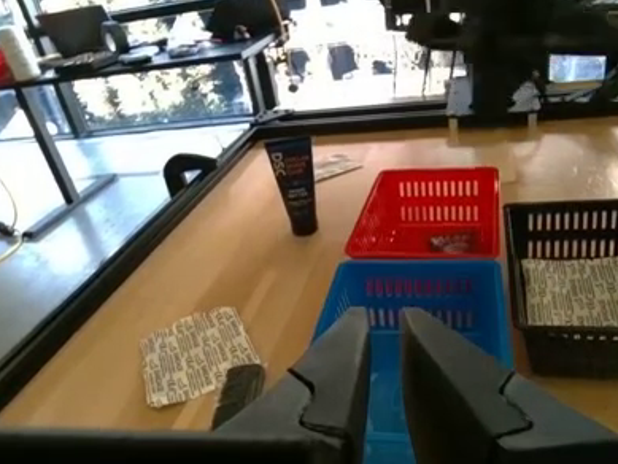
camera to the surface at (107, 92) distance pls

approximately 3.65 m

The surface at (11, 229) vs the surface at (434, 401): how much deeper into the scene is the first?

approximately 2.77 m

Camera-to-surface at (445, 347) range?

approximately 0.08 m

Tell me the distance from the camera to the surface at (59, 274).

approximately 2.35 m

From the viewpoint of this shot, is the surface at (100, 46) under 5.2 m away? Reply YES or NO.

YES

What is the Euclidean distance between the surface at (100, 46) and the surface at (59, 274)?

approximately 1.04 m

